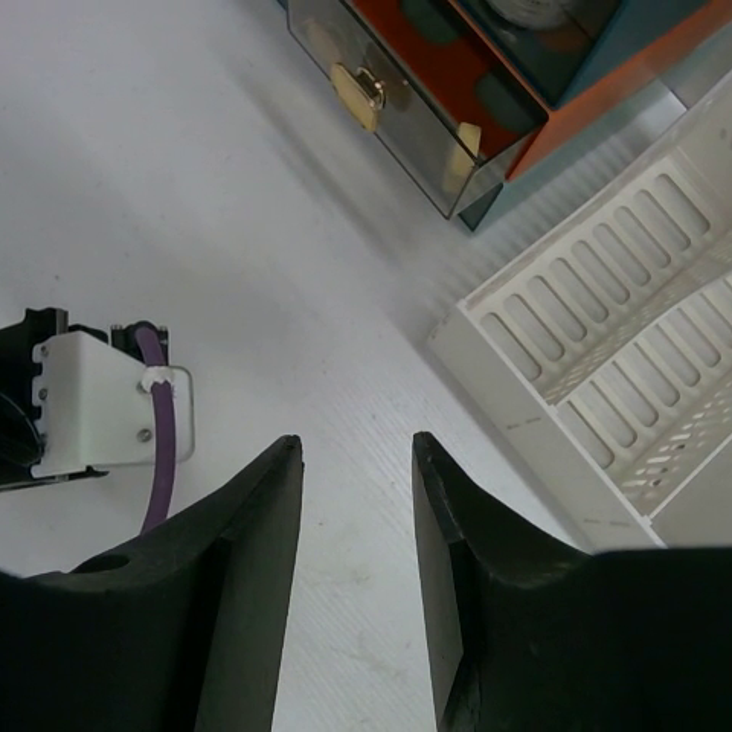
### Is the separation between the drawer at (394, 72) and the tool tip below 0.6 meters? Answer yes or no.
yes

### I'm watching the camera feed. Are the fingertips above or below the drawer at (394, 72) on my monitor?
below

